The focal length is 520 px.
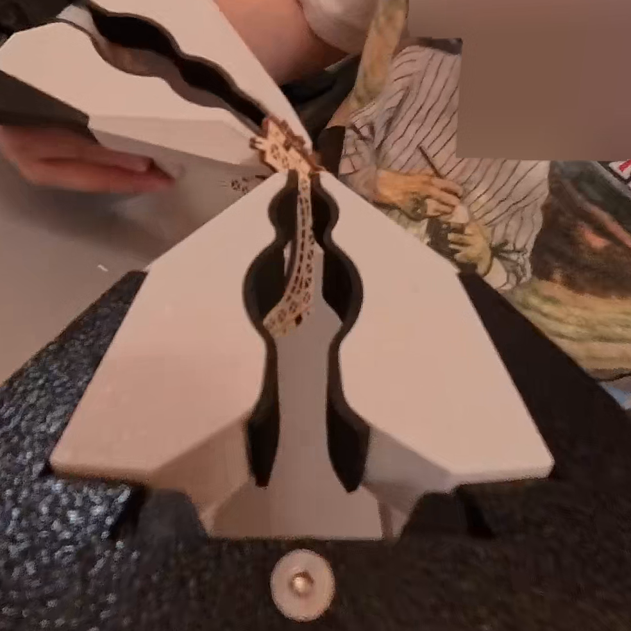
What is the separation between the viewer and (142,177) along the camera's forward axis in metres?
0.199

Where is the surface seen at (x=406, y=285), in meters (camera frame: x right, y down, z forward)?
(0.016, -0.006, 0.094)

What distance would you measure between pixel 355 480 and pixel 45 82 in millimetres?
148

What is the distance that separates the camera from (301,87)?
482 millimetres

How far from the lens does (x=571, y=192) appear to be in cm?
29.5

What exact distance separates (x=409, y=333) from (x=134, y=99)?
0.117 meters

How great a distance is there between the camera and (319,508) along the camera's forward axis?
0.848 feet

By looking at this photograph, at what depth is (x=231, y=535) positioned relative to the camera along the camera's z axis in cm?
23.5

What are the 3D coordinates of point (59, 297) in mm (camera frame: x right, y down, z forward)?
(-121, -10, 243)

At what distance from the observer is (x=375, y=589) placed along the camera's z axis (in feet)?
0.180

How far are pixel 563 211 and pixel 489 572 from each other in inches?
11.58

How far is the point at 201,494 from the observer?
0.073 meters

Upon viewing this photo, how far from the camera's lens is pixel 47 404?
7.4 centimetres

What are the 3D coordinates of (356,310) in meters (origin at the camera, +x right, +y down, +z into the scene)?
(0.008, -0.002, 0.097)

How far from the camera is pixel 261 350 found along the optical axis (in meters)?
0.082
